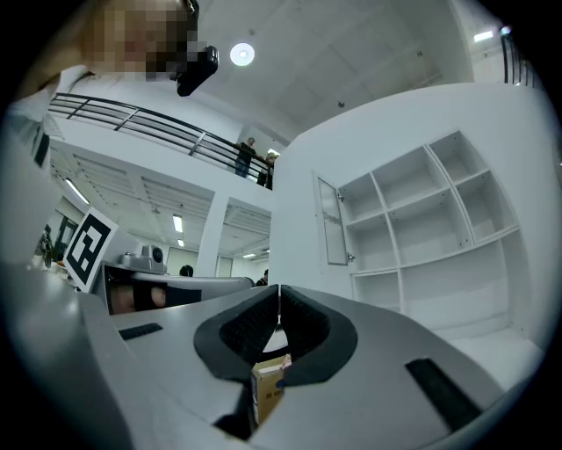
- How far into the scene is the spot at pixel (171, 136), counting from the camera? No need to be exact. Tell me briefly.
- About 1.6m.
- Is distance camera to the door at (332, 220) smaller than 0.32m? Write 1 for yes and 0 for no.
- 0
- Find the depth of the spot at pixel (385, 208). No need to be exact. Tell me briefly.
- I'd say 0.7m.
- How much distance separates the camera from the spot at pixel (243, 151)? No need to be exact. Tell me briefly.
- Approximately 2.6m.
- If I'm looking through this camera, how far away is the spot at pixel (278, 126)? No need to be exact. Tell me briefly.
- Approximately 3.1m.
